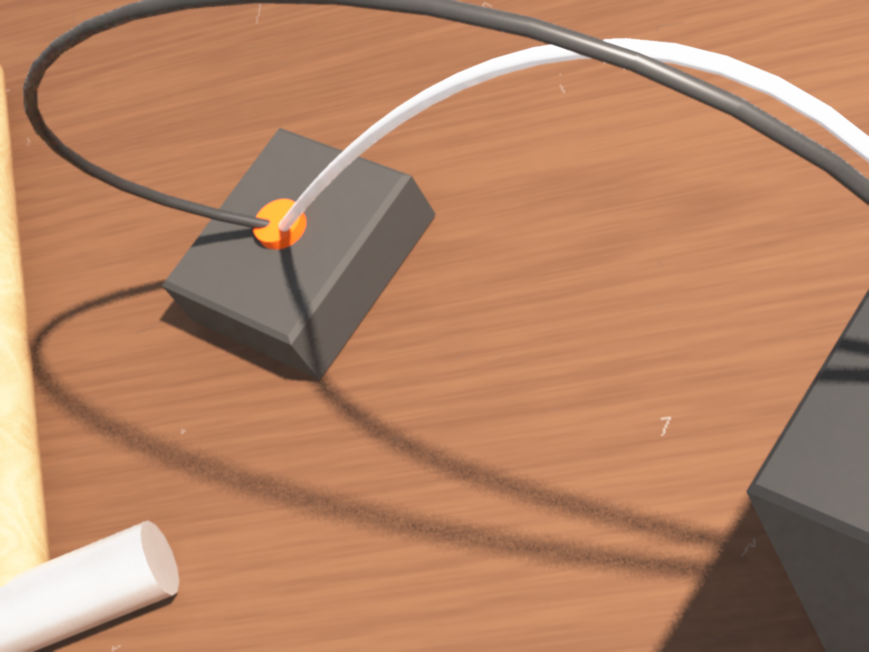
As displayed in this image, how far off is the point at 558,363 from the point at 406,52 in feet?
0.555

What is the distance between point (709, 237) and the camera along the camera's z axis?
24.18 inches

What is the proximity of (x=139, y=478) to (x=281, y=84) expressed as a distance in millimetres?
179

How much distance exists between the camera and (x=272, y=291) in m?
0.636

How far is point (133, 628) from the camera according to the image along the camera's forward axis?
0.615m

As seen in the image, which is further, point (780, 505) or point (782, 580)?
point (782, 580)

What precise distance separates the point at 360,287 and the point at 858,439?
0.848ft

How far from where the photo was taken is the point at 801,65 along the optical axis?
639 mm

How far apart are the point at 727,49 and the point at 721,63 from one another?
29.5 cm

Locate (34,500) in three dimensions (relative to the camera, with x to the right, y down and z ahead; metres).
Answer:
(-0.142, 0.062, 0.640)

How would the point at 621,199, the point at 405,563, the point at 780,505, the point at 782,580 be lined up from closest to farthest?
1. the point at 780,505
2. the point at 782,580
3. the point at 405,563
4. the point at 621,199

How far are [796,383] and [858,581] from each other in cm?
14.6

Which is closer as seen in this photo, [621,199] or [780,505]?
[780,505]

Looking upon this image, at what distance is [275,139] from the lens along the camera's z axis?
2.216 ft

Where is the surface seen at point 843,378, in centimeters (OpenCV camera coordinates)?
(9.7, 1.2, 42.9)

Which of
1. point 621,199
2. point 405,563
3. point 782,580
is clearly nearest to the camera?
point 782,580

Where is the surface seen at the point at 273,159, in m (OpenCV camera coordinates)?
(-0.060, -0.062, 0.670)

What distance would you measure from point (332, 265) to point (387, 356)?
0.124 ft

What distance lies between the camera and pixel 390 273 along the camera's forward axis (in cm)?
65.3

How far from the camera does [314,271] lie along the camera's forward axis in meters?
0.633

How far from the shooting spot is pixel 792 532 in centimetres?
43.1

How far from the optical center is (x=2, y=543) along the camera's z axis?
62.3cm

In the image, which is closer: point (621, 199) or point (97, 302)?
point (621, 199)
